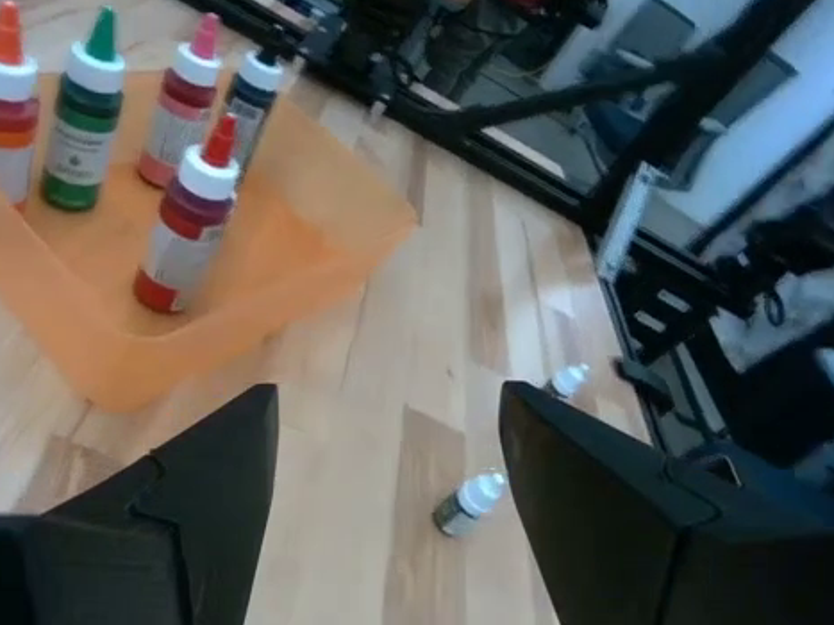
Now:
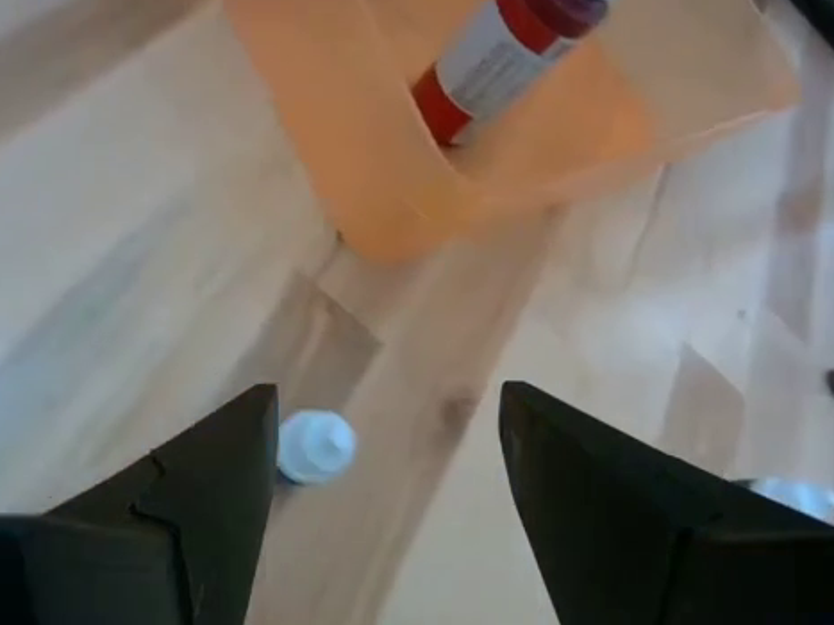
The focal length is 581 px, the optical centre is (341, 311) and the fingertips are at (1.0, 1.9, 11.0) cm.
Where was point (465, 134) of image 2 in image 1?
[179, 302]
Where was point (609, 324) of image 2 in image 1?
[336, 409]
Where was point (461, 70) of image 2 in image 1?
[155, 261]
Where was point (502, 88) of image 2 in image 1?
[185, 266]
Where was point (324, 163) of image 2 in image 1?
[59, 351]
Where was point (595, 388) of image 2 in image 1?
[332, 460]
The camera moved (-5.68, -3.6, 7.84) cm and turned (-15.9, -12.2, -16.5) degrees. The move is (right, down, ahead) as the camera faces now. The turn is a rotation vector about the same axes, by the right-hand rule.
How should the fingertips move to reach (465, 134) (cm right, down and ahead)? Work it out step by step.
Match in image 1: (179, 302)
Lens distortion: small
With the camera's turn undone = (179, 302) rotated by (15.9, 12.2, 16.5) degrees = (334, 111)
Disparity in x = 334 - 465 = -131 px
Pixels from centre = 334 - 341 = -7 px
Depth = (focal length * move right - pixels from centre * move ahead) / disparity = (581 * (-5.68) - (-7) * 7.84) / (-131) = (-3300.08 - (-54.88)) / (-131) = -3245.2 / (-131) = 24.8 cm
Right of the camera = (x - centre x) * depth / focal length = (465 - 341) * 24.8 / 581 = 5.3 cm
Down from the camera = (y - centre y) * depth / focal length = (134 - 311) * 24.8 / 581 = -7.6 cm
From the fingertips = (right, down, depth) - fingertips = (5.3, -7.6, 24.8) - (1.0, 1.9, 11.0) = (4.3, -9.5, 13.8) cm
Between the fingers? no
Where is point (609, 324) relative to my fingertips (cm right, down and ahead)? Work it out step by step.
Match in image 1: (336, 409)
Lens distortion: small
With the camera's turn undone = (336, 409) rotated by (15.9, 12.2, 16.5) degrees = (455, 261)
Disparity in x = 455 - 609 = -154 px
Pixels from centre = 455 - 341 = 114 px
Depth = (focal length * move right - pixels from centre * move ahead) / disparity = (581 * (-5.68) - 114 * 7.84) / (-154) = (-3300.08 - 893.76) / (-154) = -4193.84 / (-154) = 27.2 cm
Right of the camera ≈ 12.7 cm
Down from the camera ≈ 0.6 cm
From the fingertips = (right, down, depth) - fingertips = (12.7, 0.6, 27.2) - (1.0, 1.9, 11.0) = (11.7, -1.3, 16.2) cm
Between the fingers? no
